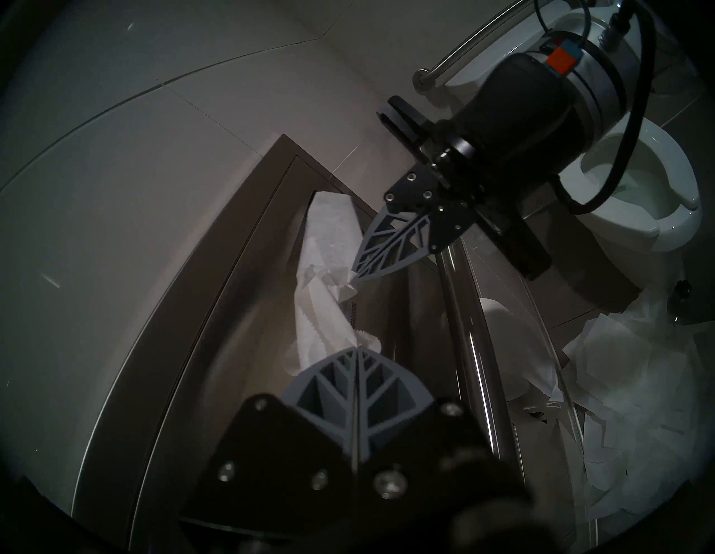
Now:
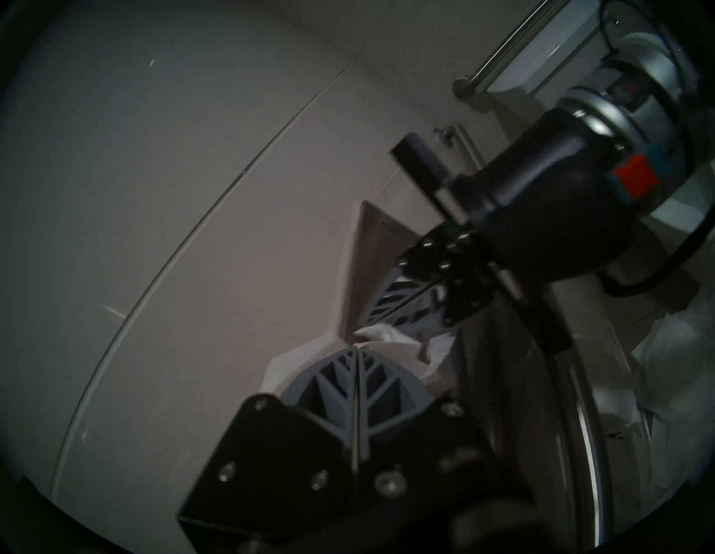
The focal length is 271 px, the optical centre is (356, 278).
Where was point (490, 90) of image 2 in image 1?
[448, 84]
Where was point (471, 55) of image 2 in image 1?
[434, 49]
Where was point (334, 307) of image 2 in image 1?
[219, 203]
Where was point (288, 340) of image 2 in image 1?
[157, 212]
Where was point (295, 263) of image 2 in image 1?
[187, 158]
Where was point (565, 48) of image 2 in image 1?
[524, 49]
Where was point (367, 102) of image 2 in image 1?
[320, 70]
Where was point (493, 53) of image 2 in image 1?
[455, 49]
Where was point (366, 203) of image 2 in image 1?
[284, 136]
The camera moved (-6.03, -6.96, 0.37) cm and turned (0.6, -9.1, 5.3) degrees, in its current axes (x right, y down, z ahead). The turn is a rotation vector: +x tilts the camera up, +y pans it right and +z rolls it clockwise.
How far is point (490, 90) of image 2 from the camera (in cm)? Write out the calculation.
Same point in image 1: (448, 84)
Lens distortion: too large to triangulate
Estimated depth: about 82.1 cm
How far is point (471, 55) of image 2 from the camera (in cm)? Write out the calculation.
Same point in image 1: (434, 49)
Lens distortion: too large to triangulate
Estimated depth: about 79.0 cm
